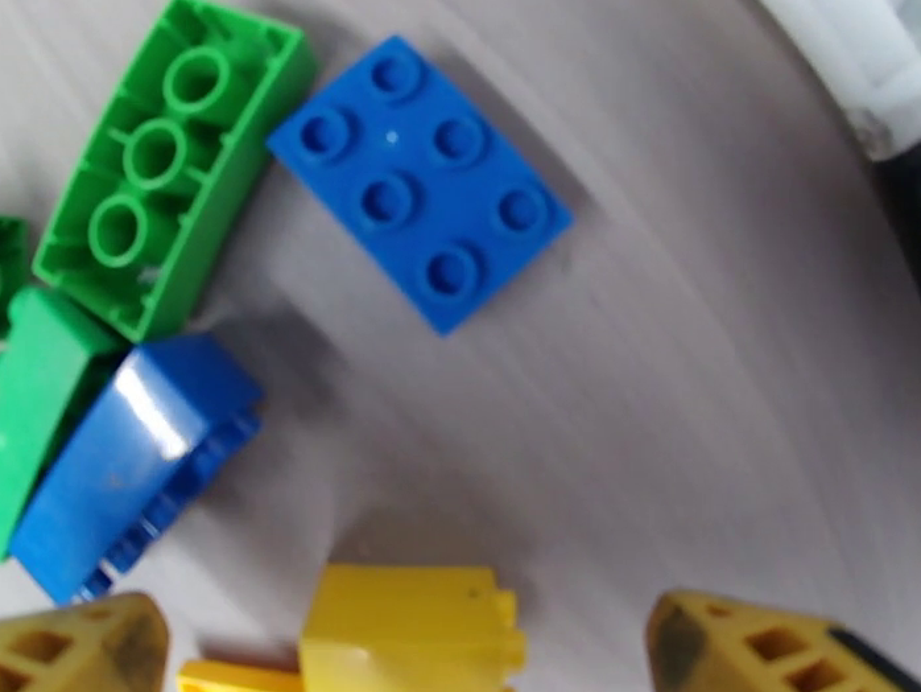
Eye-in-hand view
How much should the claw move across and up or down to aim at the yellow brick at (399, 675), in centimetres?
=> left by 0.5, down by 0.9
